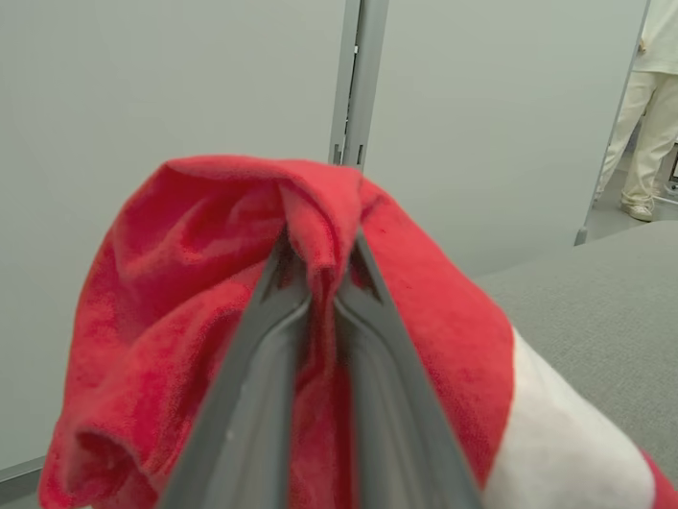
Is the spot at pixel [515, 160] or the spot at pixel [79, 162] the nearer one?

the spot at pixel [79, 162]

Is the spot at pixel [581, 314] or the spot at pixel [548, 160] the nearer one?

the spot at pixel [581, 314]

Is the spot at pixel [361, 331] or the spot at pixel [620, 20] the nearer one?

the spot at pixel [361, 331]

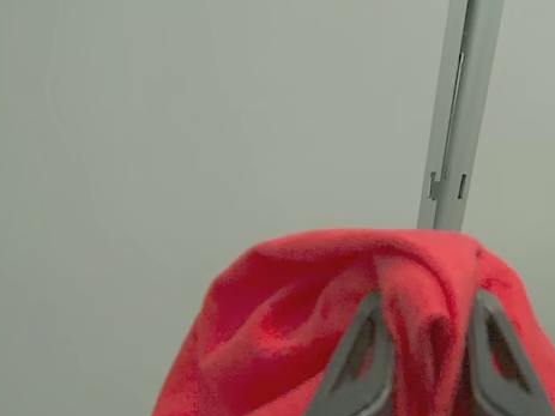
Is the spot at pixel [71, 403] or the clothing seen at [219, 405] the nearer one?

the clothing seen at [219, 405]

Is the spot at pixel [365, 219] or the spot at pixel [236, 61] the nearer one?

the spot at pixel [236, 61]

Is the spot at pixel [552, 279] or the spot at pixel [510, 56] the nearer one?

the spot at pixel [510, 56]

